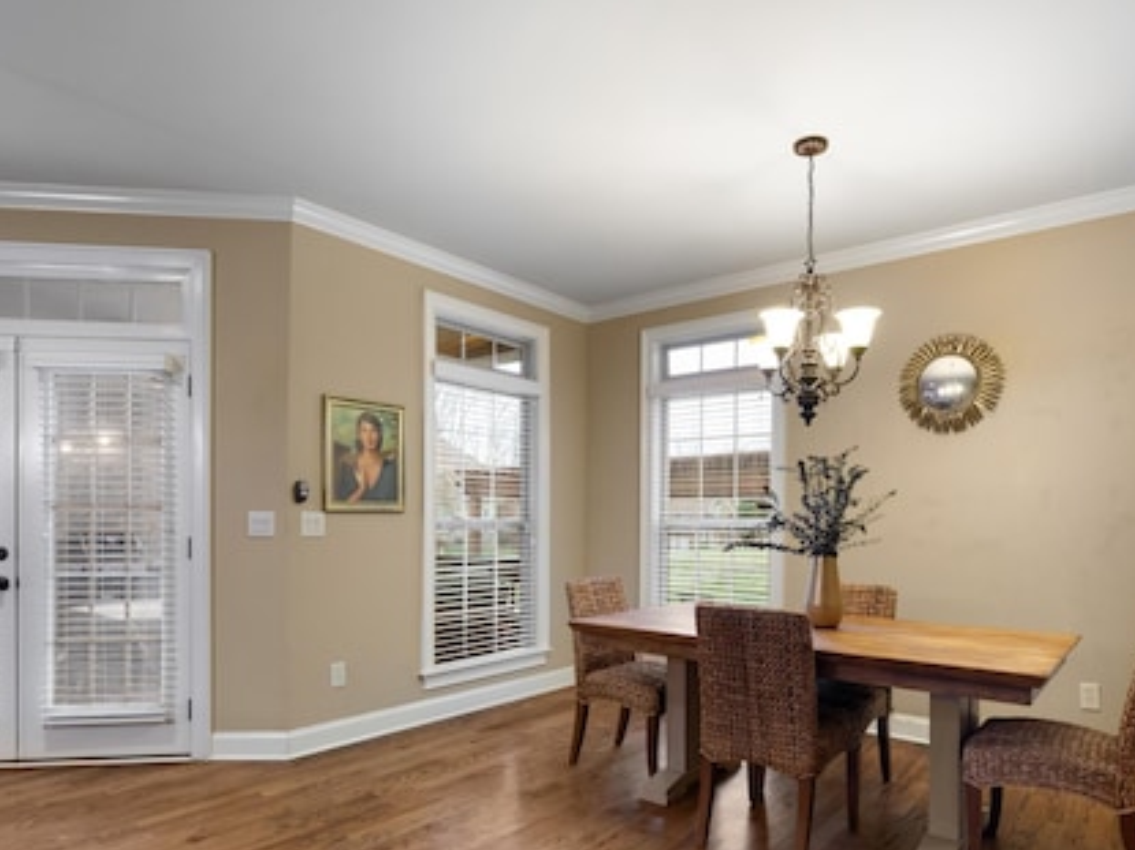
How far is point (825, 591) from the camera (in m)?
3.006
